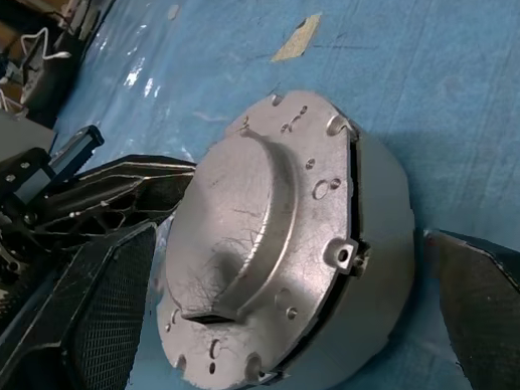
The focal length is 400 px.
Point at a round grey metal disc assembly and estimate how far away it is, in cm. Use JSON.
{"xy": [288, 272], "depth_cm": 9.5}
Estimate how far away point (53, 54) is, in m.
0.66
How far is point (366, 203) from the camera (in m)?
0.09
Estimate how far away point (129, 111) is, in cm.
40.0
